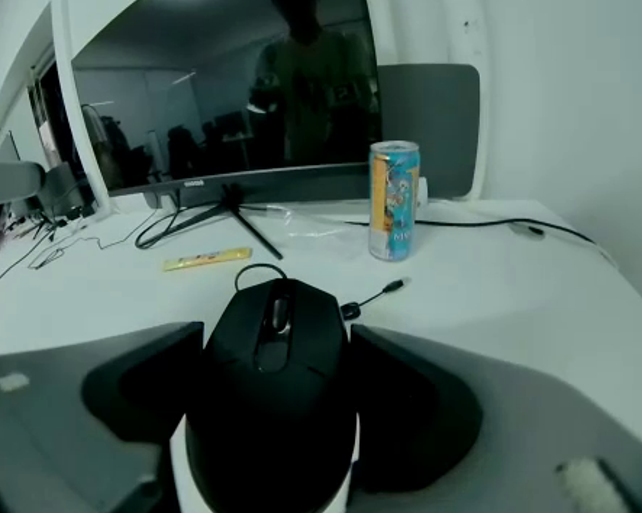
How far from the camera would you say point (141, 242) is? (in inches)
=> approximately 14.7 in
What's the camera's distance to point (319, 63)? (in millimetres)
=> approximately 202 mm
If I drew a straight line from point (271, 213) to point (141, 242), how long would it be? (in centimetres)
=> approximately 29.9 cm
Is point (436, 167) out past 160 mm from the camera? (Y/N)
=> Y
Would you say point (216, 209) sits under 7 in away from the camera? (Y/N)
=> N
